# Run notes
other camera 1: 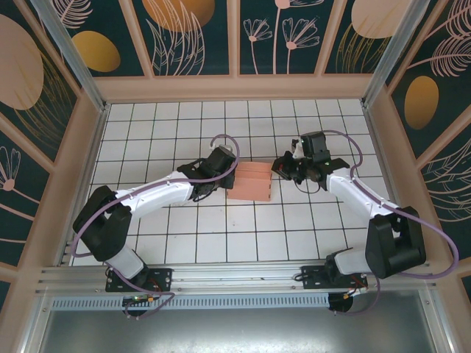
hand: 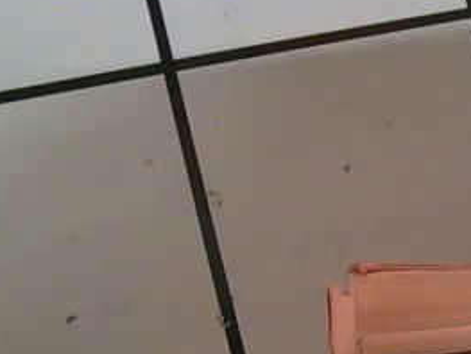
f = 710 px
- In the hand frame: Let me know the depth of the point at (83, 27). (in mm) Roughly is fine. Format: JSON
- {"result_mm": 226}
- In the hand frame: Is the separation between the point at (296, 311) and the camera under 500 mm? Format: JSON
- {"result": true}
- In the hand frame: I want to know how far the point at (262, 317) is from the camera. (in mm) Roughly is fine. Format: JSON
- {"result_mm": 195}
